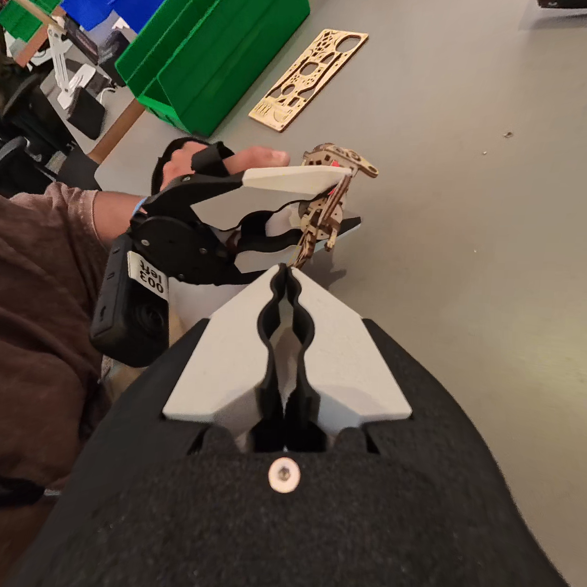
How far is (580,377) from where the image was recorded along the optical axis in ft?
0.512

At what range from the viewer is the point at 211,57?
0.369 meters

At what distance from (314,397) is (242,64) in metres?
0.514

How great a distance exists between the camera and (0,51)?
49.62 inches

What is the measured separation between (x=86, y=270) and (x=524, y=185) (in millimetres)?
483

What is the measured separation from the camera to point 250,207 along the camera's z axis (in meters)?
0.166

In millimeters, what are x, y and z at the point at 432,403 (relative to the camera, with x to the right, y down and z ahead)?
(36, 28, 67)

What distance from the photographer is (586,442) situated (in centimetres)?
14.6

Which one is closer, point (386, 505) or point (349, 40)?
point (386, 505)

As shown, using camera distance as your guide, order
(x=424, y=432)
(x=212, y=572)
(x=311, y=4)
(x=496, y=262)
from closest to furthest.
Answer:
(x=212, y=572)
(x=424, y=432)
(x=496, y=262)
(x=311, y=4)

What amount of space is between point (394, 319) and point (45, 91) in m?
1.753

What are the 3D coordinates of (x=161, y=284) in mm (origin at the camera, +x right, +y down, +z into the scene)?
(-106, -7, 206)

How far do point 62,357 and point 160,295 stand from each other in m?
0.176

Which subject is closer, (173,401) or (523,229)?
(173,401)

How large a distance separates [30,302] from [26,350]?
0.062 meters

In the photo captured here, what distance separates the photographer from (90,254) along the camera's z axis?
34.5 cm

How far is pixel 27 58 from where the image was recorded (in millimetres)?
1203

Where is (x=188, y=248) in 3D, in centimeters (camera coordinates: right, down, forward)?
(-7.9, -3.3, 19.4)

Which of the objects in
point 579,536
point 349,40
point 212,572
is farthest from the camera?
point 349,40

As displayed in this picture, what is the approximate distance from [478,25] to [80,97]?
2.559 feet

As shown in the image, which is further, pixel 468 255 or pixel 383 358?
pixel 468 255

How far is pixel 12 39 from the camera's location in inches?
49.39

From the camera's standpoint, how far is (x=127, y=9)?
567mm
